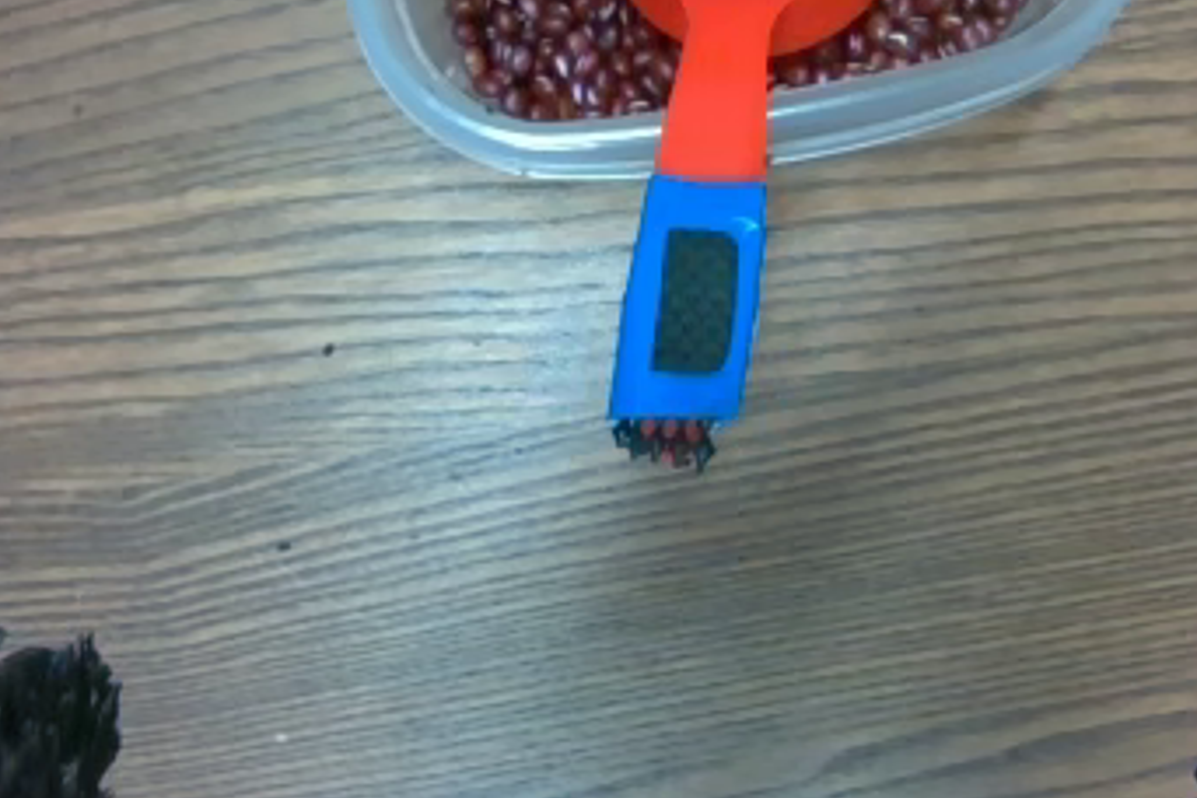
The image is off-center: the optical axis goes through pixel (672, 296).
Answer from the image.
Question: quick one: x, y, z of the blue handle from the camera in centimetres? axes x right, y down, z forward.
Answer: 0.5, -1.0, 20.1

